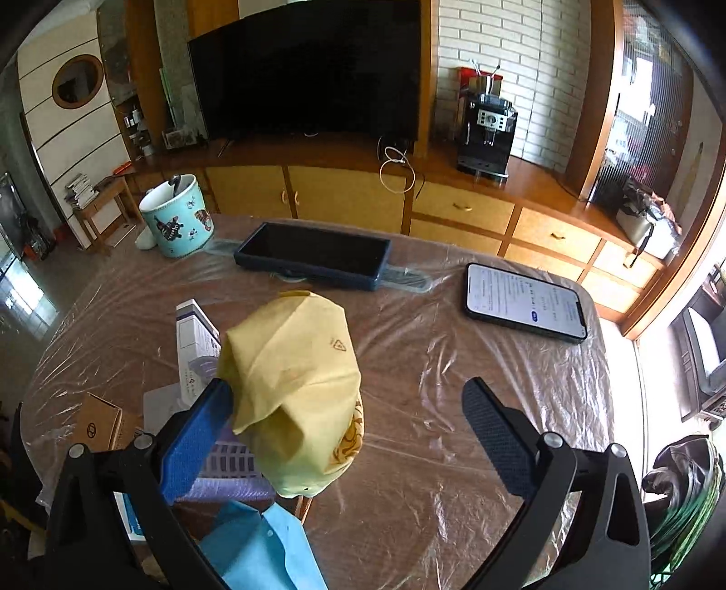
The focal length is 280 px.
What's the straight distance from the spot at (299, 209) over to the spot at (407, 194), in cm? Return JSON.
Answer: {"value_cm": 56.5}
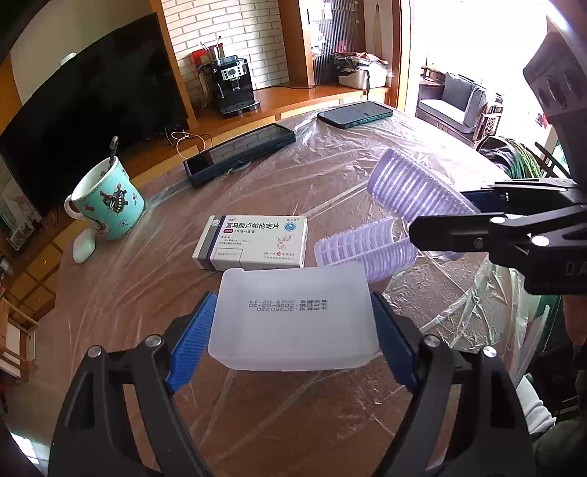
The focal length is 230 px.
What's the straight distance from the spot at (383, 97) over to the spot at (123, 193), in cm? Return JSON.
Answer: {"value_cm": 177.7}
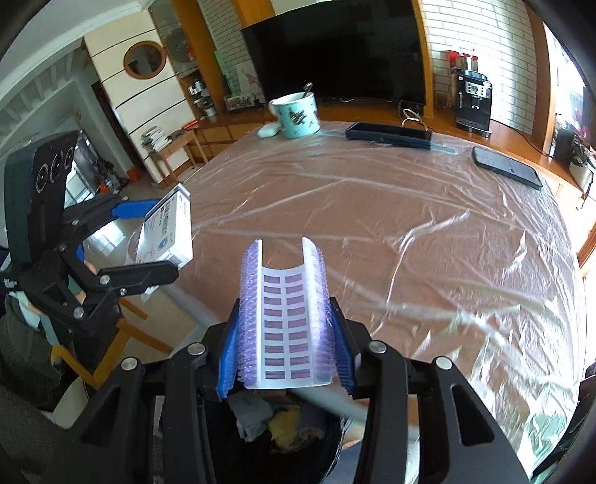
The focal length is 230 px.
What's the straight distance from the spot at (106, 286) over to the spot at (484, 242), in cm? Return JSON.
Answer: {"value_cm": 32.2}
